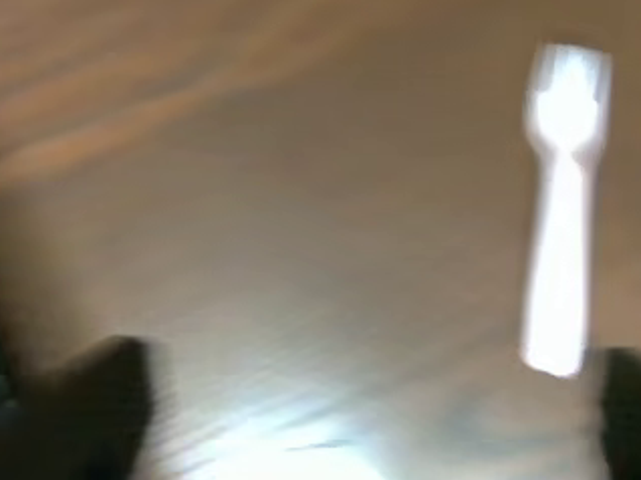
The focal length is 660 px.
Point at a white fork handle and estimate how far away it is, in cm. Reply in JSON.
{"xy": [553, 339], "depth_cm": 32.7}
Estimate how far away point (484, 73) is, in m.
0.327
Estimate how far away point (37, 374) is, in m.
0.314
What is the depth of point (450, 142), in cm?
32.5
